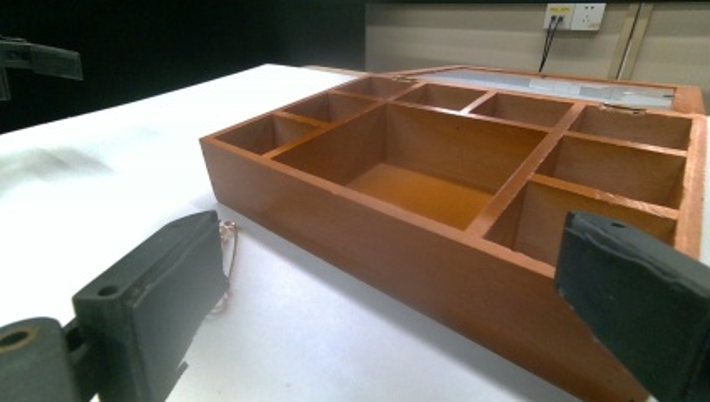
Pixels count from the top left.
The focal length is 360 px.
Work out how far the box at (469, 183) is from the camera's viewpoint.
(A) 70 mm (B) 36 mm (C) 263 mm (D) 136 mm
C
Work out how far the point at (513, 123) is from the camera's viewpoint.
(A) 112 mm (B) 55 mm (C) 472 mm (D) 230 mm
D
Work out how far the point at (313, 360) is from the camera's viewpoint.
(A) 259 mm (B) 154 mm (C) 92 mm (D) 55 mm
B
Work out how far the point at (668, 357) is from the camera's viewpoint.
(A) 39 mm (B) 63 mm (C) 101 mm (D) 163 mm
B
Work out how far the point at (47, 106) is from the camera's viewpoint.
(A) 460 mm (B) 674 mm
B
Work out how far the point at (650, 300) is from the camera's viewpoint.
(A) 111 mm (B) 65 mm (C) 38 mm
B
